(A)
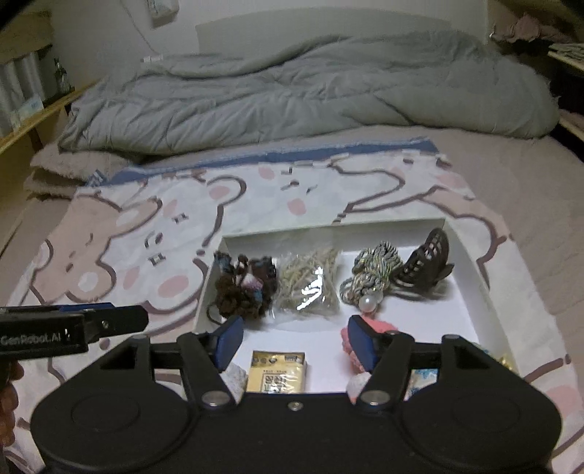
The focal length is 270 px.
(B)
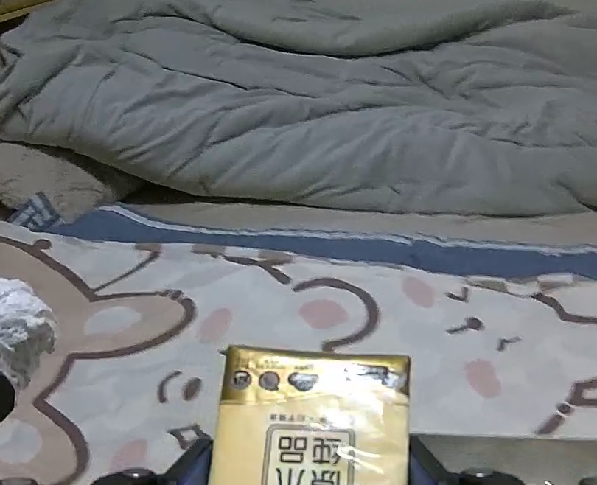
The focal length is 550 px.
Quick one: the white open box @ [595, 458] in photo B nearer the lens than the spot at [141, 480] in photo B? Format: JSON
{"value": false}
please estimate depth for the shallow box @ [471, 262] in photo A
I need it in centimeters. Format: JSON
{"value_cm": 27.9}
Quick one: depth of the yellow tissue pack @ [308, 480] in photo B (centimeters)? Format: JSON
{"value_cm": 11.1}
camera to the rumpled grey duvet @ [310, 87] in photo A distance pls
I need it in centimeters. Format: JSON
{"value_cm": 69.7}
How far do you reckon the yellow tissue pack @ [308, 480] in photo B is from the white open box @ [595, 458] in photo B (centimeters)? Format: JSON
{"value_cm": 31.4}
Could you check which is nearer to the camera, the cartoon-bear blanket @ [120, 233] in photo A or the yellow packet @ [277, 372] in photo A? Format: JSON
{"value": "yellow packet"}
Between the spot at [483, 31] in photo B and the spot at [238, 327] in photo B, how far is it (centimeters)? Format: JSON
{"value_cm": 80.6}
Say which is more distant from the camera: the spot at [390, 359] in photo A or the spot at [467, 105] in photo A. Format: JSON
{"value": "spot at [467, 105] in photo A"}
